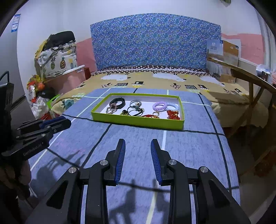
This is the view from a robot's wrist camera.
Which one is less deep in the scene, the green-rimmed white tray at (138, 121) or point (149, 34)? The green-rimmed white tray at (138, 121).
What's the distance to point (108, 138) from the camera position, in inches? 10.3 inches.
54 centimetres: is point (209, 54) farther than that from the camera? Yes.
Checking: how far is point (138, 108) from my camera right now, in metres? 0.357 metres.
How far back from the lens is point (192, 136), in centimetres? 24.4 centimetres.
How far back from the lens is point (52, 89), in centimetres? 94.6 centimetres.
